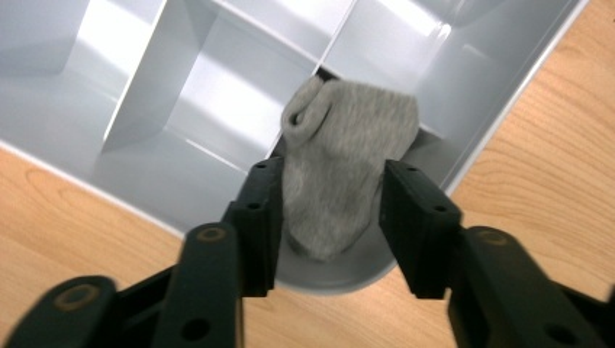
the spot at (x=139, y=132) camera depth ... 6.1 inches
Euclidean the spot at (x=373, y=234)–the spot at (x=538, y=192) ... 5.1 inches
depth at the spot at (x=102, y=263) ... 8.0 inches
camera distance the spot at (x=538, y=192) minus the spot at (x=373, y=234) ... 2.2 inches
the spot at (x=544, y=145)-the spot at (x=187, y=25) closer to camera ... the spot at (x=187, y=25)
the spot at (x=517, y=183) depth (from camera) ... 7.6 inches
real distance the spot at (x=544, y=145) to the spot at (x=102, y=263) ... 11.3 inches
